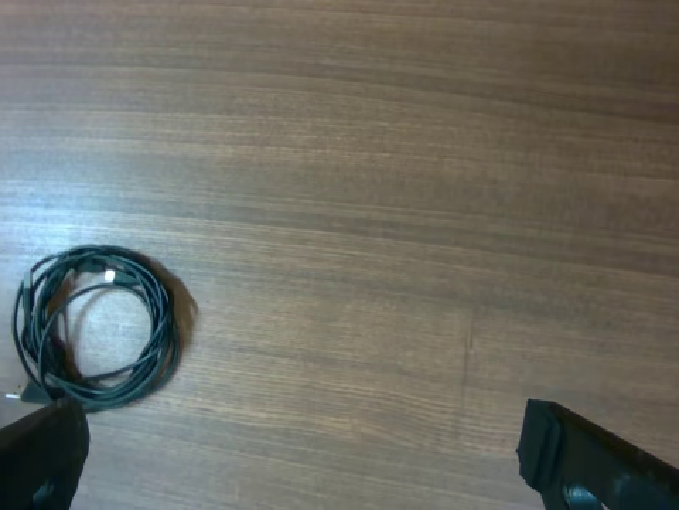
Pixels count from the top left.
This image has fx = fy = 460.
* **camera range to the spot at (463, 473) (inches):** 12.7
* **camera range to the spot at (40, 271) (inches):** 14.3
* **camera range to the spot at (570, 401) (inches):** 13.0
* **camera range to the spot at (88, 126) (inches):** 15.2
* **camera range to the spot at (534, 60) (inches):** 14.9
